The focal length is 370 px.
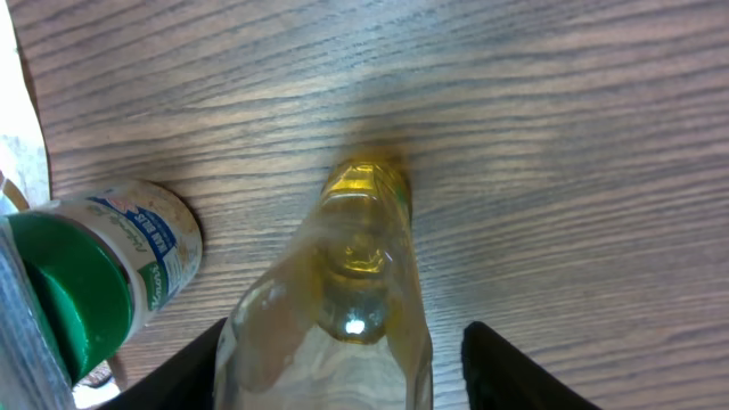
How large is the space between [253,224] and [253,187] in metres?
0.021

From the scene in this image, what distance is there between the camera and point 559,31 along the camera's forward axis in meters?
0.161

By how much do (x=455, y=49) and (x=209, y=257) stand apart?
16.7 centimetres

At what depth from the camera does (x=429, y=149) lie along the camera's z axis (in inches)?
7.08

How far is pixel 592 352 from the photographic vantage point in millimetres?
204

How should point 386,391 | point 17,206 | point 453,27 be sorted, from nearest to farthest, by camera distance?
point 386,391, point 453,27, point 17,206

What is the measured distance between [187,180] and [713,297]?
281 mm

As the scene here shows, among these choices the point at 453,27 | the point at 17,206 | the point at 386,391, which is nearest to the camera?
the point at 386,391

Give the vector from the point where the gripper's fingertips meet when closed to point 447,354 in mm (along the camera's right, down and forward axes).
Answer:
(50, 52, 117)

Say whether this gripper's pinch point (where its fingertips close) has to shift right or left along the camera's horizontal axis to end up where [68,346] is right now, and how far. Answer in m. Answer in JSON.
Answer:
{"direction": "left", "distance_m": 0.098}

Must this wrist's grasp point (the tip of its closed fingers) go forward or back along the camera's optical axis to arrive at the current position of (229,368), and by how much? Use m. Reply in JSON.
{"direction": "back", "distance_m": 0.023}

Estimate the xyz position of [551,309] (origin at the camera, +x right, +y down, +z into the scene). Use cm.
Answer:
(10.3, 5.7, 19.9)

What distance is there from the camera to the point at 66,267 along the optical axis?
12.3 cm

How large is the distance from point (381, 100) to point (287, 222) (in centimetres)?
7.9

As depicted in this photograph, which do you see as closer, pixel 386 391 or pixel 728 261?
pixel 386 391

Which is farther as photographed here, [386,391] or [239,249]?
[239,249]

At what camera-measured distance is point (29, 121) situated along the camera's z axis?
0.189 meters

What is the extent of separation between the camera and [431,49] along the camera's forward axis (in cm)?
16.7

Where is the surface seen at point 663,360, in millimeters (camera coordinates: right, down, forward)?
(167, 87, 202)

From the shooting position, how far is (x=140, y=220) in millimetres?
160

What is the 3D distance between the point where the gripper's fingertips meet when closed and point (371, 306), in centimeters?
2.4

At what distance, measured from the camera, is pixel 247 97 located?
179 millimetres

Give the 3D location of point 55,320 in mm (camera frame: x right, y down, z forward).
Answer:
(-100, 38, 120)

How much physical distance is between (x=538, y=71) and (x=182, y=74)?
0.549 ft

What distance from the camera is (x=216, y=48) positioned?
0.174 meters

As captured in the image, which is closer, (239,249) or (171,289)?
(171,289)

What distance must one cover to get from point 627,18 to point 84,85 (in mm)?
256
